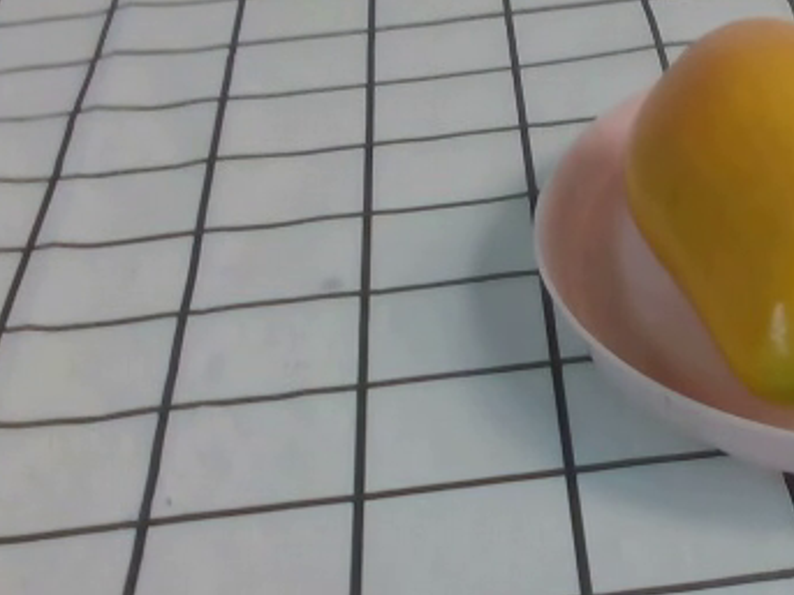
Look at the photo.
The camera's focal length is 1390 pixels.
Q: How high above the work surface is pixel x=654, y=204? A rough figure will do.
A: Its height is 3 cm.
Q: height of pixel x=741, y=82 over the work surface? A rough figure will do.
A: Its height is 5 cm.
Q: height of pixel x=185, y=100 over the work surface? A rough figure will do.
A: It's 0 cm up.
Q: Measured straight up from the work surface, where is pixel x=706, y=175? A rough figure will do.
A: Its height is 4 cm.
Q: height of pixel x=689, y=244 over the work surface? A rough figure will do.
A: It's 3 cm up.
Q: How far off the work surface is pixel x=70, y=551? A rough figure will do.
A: It's 0 cm up.
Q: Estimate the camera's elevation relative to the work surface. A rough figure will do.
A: The camera is at 21 cm.
